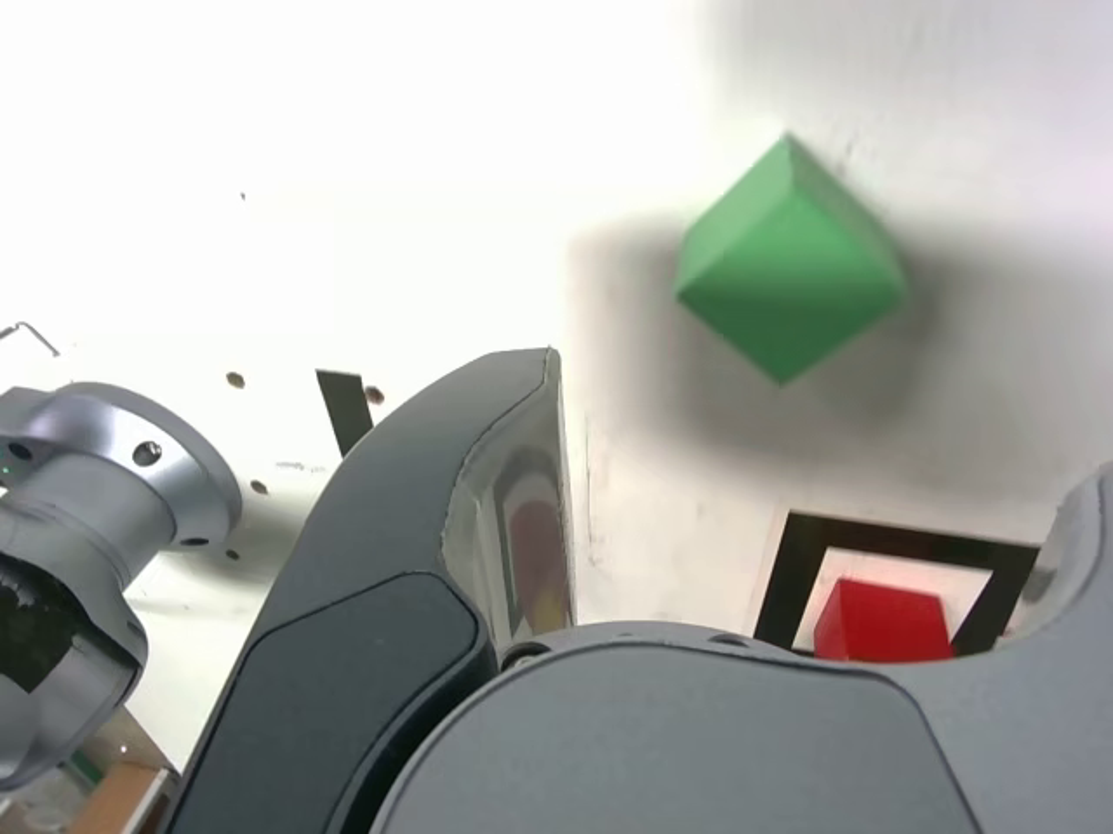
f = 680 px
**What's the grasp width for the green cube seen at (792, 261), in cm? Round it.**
5

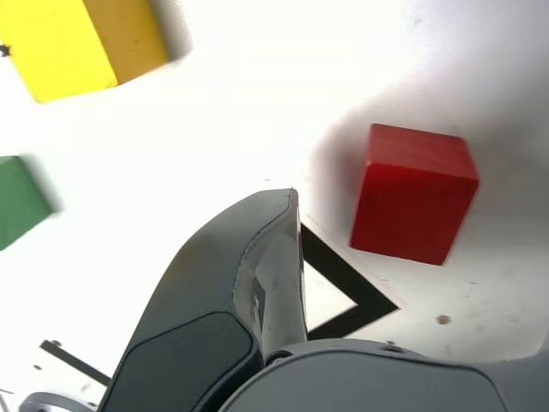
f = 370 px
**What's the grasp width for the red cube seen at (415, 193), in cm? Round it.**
4

